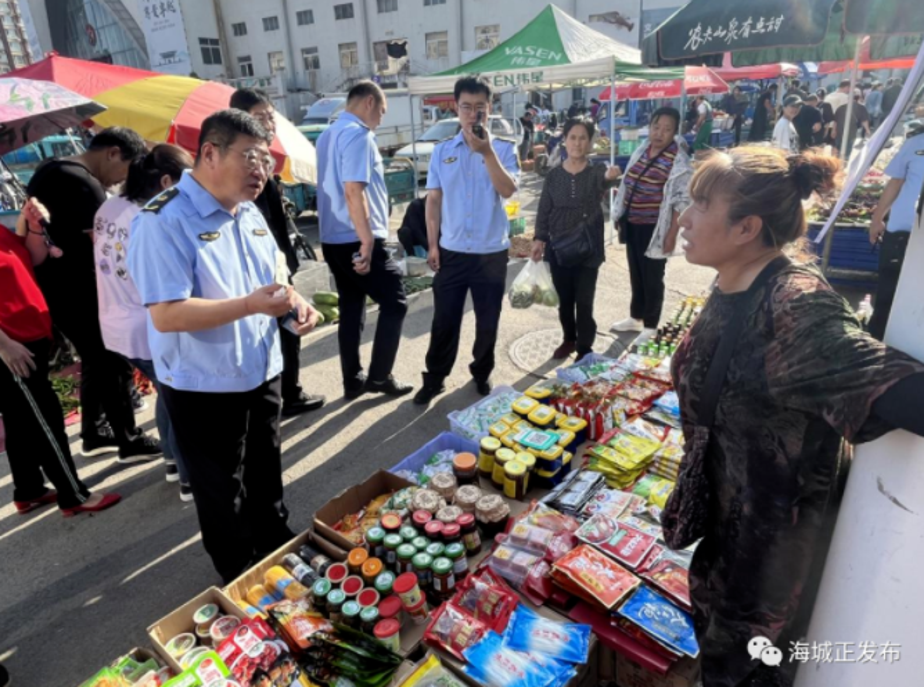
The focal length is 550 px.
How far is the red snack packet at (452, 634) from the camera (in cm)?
199.6
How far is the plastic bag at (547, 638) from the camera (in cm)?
197.8
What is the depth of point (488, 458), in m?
2.902
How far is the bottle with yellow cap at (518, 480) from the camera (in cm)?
273.4
